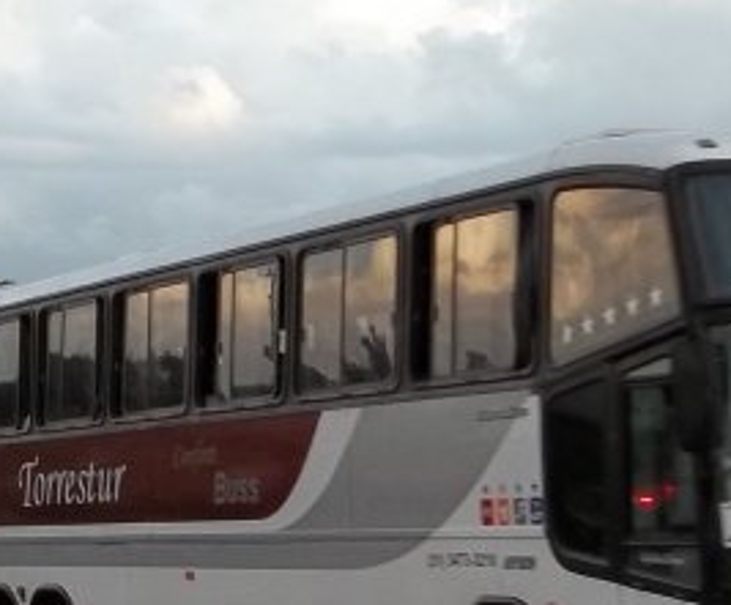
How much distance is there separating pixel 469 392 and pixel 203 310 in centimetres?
375

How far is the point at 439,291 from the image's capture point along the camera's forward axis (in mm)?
15011

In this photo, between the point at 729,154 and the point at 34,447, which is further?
the point at 34,447

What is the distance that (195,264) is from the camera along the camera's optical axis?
59.6 ft

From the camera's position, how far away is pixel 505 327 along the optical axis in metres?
14.2

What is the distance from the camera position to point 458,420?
14.6 metres

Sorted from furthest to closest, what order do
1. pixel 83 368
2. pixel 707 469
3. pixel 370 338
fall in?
pixel 83 368, pixel 370 338, pixel 707 469

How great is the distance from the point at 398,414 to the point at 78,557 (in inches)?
212

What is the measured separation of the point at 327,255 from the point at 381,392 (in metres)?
1.16

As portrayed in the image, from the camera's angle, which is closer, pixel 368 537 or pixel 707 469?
pixel 707 469

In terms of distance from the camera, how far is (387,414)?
1541 cm

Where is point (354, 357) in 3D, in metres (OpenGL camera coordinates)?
(-0.06, -0.32, -15.86)

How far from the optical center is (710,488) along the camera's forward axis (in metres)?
12.2

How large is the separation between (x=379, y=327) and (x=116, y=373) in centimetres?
421

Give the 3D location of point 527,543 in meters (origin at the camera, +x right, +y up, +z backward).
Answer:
(0.82, -1.23, -13.92)

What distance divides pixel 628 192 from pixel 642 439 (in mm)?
1216

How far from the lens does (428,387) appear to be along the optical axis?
1502 centimetres

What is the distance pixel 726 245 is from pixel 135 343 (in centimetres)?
721

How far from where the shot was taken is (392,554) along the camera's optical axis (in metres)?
15.4

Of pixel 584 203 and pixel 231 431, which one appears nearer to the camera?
pixel 584 203

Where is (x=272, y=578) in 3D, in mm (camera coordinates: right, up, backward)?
(-574, -1707, -16933)

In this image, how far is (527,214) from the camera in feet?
46.4

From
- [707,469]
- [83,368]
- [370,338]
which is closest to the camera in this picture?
[707,469]
